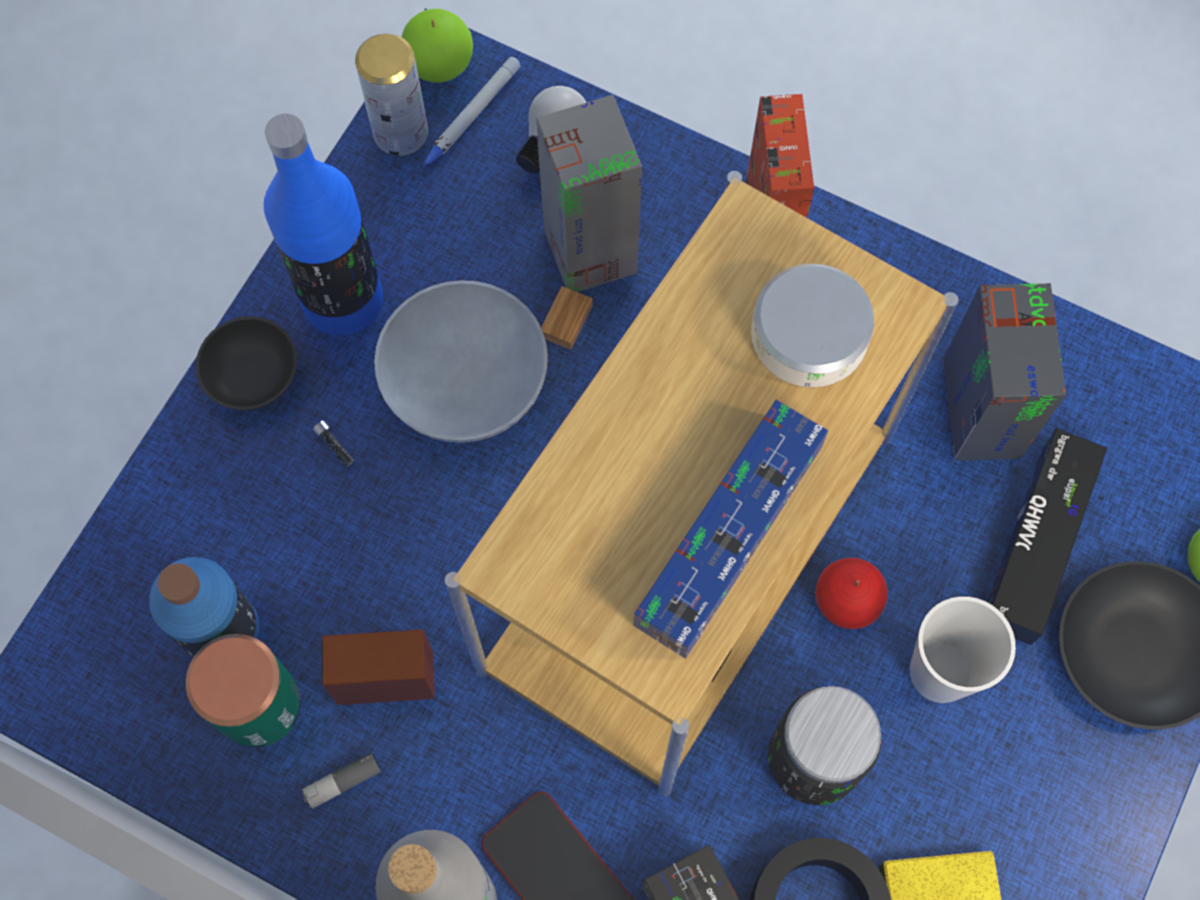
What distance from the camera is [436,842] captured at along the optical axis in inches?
46.14

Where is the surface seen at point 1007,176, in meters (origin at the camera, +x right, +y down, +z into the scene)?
(0.607, -0.407, 2.469)

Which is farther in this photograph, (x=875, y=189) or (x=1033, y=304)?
(x=875, y=189)

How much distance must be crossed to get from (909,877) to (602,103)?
683 mm

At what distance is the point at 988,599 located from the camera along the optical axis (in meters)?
1.447

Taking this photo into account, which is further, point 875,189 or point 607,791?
point 875,189

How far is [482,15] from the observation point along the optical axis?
8.413 feet

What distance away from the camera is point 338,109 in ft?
8.230

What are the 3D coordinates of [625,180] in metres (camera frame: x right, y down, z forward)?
(0.021, -0.224, 1.377)

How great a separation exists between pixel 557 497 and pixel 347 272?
14.60 inches

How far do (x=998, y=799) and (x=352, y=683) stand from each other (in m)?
0.546

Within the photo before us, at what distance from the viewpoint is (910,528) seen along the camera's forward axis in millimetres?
1470

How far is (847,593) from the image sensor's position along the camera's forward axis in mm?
1394

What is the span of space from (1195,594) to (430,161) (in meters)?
0.800

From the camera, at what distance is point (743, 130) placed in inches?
98.27

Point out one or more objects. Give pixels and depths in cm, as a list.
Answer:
- box (1003, 371): 135.1 cm

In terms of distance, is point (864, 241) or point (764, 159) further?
point (864, 241)

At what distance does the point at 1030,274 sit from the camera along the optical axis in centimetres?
241.5
